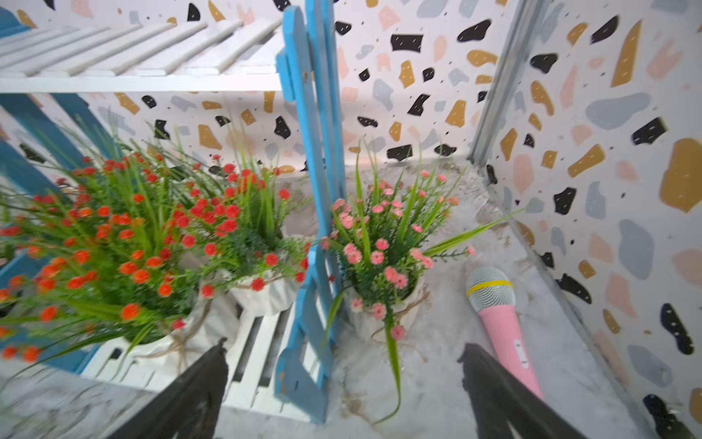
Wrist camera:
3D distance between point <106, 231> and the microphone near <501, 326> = 380 mm
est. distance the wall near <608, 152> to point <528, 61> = 194 mm
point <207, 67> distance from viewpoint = 127 mm
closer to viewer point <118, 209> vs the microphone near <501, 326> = Point <118, 209>
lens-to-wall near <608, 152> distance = 294 mm
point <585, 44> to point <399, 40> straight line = 241 mm
